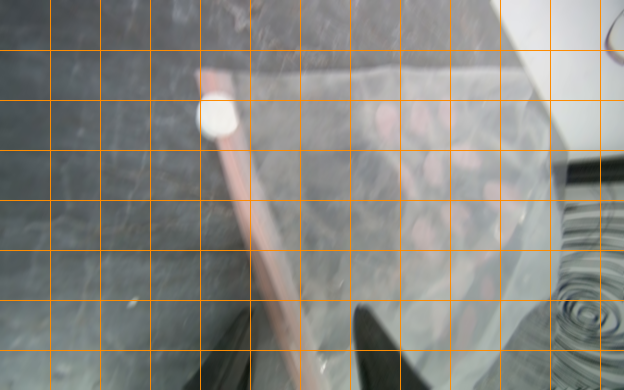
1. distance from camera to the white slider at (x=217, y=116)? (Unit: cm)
9.3 cm
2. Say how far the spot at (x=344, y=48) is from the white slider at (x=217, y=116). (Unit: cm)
9.0 cm
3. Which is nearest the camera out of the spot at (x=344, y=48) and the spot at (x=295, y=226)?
The spot at (x=295, y=226)
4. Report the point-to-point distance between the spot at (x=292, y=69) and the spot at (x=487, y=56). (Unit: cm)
23.8 cm
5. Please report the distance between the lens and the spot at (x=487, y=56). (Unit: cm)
22.7 cm
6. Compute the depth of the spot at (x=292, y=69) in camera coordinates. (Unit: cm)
11.5 cm
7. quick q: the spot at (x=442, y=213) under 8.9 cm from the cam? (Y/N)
N
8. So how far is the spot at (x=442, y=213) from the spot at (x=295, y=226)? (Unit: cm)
12.5 cm
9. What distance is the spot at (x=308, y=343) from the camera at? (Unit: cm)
11.1 cm
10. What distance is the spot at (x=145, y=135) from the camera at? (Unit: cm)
8.3 cm
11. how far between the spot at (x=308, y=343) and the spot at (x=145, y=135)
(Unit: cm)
11.5 cm
